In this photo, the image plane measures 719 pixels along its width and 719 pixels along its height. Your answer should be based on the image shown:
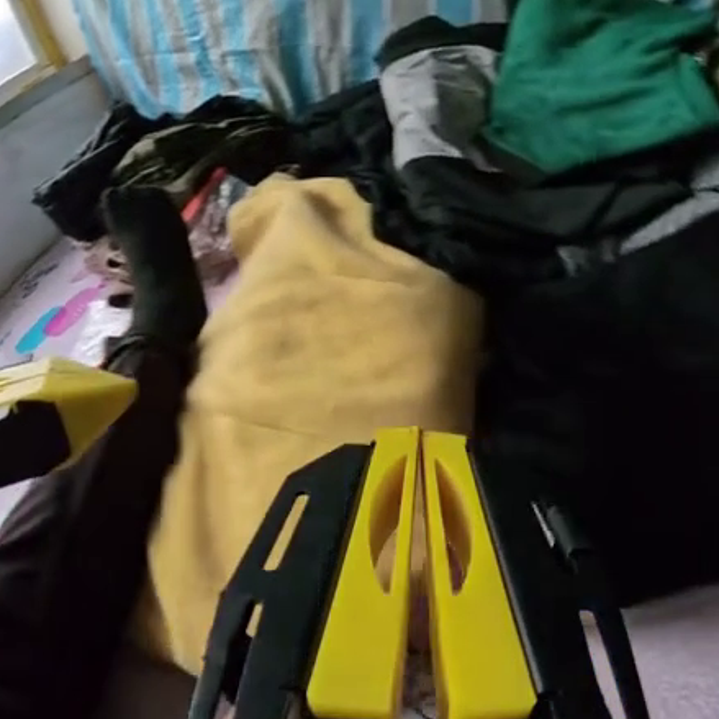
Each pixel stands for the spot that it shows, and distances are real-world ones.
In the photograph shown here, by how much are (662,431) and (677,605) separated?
0.138 metres

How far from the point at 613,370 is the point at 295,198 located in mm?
482

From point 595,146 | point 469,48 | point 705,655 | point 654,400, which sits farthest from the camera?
point 469,48

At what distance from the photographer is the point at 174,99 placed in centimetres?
124.6

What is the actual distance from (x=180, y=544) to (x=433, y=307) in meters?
0.335

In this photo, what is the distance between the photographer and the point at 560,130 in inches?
22.75

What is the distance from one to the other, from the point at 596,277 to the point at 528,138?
1.015 feet

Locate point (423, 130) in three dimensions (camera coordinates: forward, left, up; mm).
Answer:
(646, -86, 345)

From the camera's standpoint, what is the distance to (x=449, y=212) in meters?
0.570

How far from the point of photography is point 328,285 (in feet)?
1.663

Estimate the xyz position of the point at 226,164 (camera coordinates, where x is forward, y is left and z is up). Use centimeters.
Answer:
(93.5, 28.9, 41.7)

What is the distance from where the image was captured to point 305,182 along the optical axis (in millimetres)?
702

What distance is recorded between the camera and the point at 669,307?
1.139 ft

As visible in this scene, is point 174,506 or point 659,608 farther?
point 174,506

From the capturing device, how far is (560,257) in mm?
542

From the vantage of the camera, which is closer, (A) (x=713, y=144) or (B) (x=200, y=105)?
(A) (x=713, y=144)

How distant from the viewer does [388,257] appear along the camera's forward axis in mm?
513

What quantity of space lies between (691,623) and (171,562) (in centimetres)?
44.7

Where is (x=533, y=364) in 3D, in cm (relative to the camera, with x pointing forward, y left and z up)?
(41.2, -16.3, -0.2)

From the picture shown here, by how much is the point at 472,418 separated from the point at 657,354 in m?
0.180

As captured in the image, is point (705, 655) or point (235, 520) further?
point (235, 520)

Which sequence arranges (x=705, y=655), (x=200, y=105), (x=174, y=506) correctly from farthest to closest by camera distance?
(x=200, y=105) > (x=174, y=506) > (x=705, y=655)

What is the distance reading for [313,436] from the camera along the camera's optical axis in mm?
419
